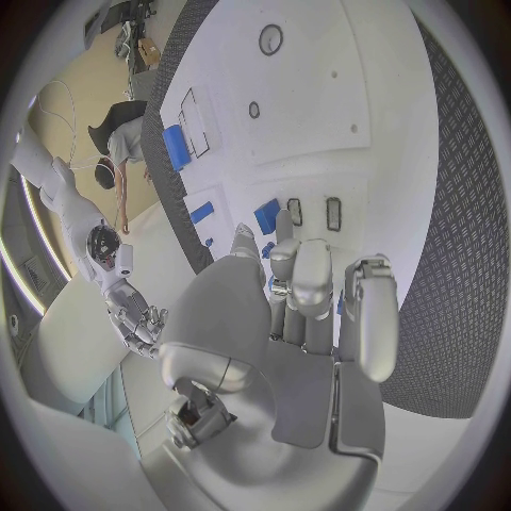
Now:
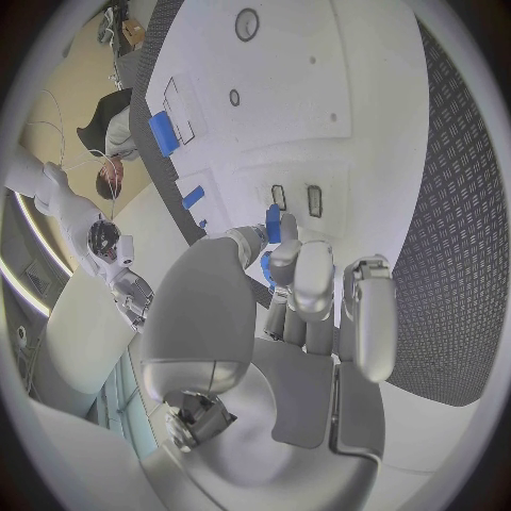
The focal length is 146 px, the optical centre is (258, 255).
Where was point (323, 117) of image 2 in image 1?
[343, 128]
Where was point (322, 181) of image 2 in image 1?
[342, 193]
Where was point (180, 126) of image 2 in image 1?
[194, 138]
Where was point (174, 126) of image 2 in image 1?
[187, 139]
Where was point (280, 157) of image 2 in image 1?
[298, 169]
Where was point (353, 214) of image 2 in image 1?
[372, 226]
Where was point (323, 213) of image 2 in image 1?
[341, 226]
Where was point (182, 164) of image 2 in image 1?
[192, 179]
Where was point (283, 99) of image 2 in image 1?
[305, 111]
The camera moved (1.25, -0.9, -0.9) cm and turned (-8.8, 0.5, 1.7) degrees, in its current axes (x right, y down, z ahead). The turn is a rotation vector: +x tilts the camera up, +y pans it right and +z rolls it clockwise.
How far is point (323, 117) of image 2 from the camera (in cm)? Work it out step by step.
Match in image 1: (343, 128)
Lens distortion: too large to triangulate
Depth by eye: about 6.9 cm
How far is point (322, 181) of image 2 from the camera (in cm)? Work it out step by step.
Match in image 1: (342, 193)
Lens distortion: too large to triangulate
Depth by eye: about 9.8 cm
